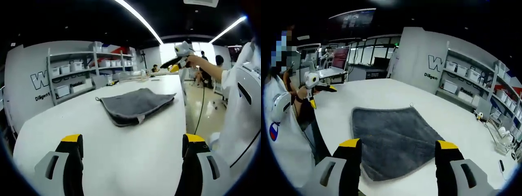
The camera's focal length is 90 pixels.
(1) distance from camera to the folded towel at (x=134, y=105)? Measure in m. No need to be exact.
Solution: 0.40
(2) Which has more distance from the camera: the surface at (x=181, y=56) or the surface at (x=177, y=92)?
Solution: surface at (x=177, y=92)
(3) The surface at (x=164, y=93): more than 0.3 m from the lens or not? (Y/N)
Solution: Y
